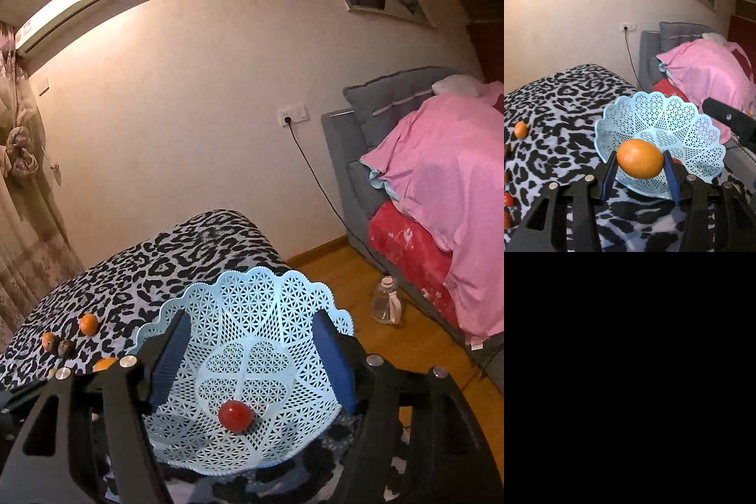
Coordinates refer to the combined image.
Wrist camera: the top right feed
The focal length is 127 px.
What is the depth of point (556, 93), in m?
0.328
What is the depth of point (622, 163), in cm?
10.2
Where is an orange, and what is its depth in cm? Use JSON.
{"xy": [640, 158], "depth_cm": 9.8}
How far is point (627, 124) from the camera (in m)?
0.249
